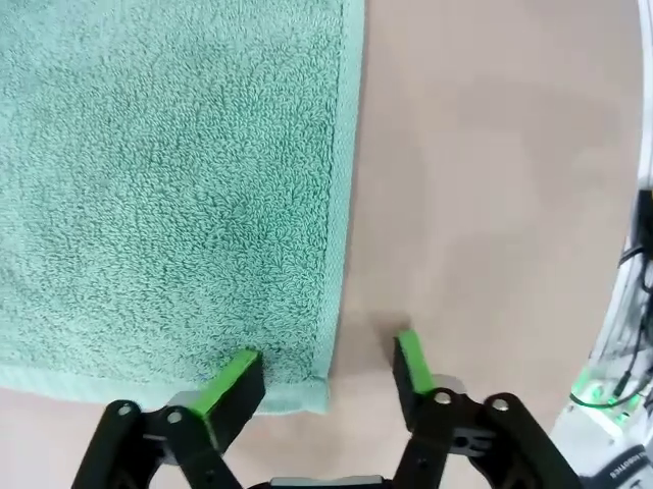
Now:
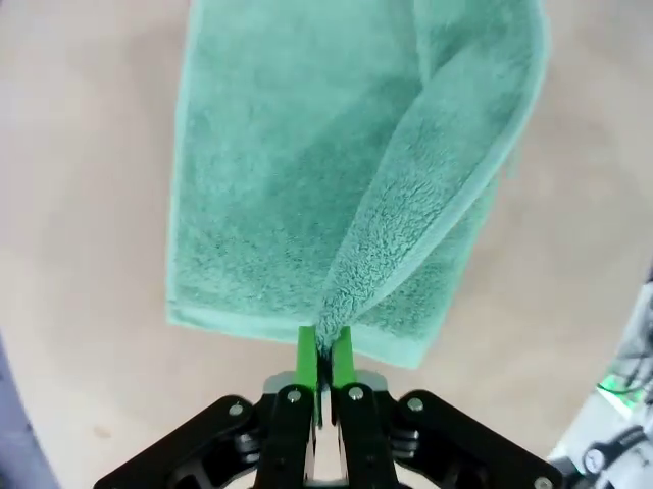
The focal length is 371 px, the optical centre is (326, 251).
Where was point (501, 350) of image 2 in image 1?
[320, 420]
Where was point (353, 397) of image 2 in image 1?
on the gripper
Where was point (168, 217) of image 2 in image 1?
out of view
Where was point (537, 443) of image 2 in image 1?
out of view
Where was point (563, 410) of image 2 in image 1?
hidden
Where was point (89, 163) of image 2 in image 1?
out of view
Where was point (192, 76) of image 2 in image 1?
out of view
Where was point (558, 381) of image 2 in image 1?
hidden
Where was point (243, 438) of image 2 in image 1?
on the gripper
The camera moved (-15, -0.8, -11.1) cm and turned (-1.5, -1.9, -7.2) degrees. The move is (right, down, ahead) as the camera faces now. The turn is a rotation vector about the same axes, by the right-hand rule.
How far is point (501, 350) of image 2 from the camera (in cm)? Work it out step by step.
Match in image 1: (320, 420)
Lens distortion: too large to triangulate
Depth by eye ~ 27.2 cm
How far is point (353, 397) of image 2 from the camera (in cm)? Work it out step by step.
Match in image 1: it moves with the camera, so can't triangulate
Depth by eye ~ 10.1 cm
